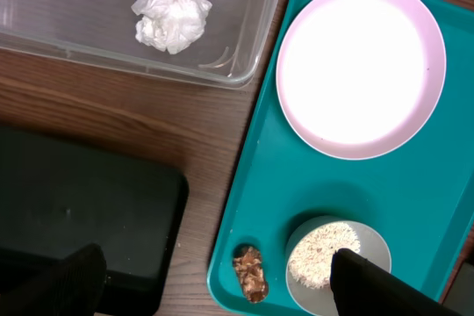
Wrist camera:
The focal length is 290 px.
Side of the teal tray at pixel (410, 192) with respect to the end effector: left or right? Right, judging by the image.
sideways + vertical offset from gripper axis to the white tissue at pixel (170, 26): 46 millimetres left and 66 millimetres up to line up with the white tissue at pixel (170, 26).
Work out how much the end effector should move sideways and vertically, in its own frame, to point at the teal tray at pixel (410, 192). The in-plane displacement from the gripper axis to the teal tray at pixel (410, 192) amounts to 240 millimetres right and 122 millimetres down.
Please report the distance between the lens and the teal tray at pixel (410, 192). Roughly 355 millimetres.
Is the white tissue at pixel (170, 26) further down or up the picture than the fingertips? The white tissue at pixel (170, 26) is further up in the picture.
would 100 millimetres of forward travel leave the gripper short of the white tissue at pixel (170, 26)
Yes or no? yes
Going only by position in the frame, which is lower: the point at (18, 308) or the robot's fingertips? The point at (18, 308) is lower in the frame.
